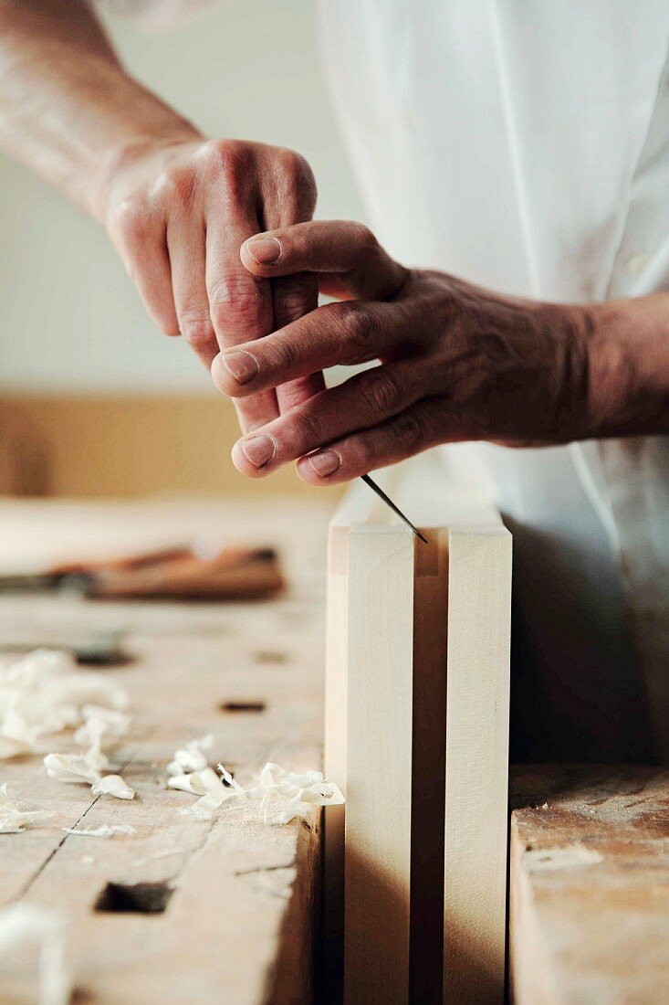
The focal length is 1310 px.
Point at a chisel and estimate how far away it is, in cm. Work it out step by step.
Location: (391, 504)
Opposite edges: (361, 474), (427, 542)
Apparent size = sqrt((427 - 361)**2 + (542 - 474)**2) = 95 px
Real size ~ 4.3 cm
Distance from the camera = focal length * real size / apparent size = 1310 * 4.3 / 95 = 59.3 cm
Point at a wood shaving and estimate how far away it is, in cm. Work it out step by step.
Location: (101, 830)
Opposite edges: (64, 831), (133, 828)
Apparent size = sqrt((133 - 64)**2 + (831 - 828)**2) = 69 px
Real size ~ 3.0 cm
Distance from the camera = focal length * real size / apparent size = 1310 * 3.0 / 69 = 57.0 cm
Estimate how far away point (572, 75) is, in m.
0.743
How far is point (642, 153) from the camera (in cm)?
72.7
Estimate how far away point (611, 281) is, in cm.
76.2
